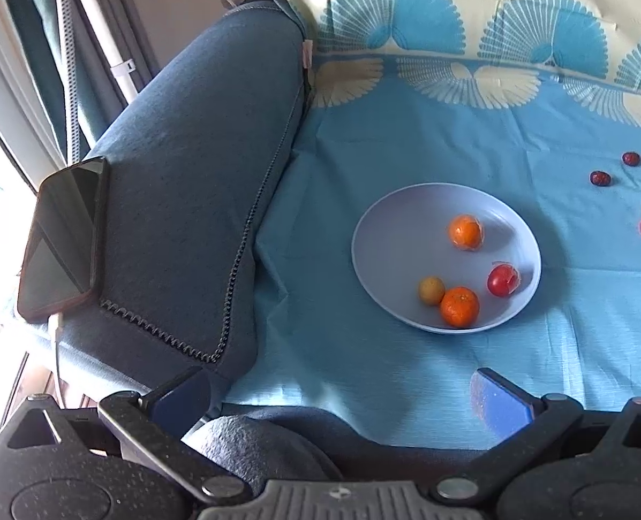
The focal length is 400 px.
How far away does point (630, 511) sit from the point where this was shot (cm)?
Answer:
around 3.8 cm
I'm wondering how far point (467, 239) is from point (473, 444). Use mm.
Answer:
around 204 mm
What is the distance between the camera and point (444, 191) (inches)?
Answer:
around 17.5 in
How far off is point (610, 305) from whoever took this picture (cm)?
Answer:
around 33.9 cm
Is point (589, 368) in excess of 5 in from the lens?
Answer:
yep
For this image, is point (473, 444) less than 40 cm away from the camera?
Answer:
yep
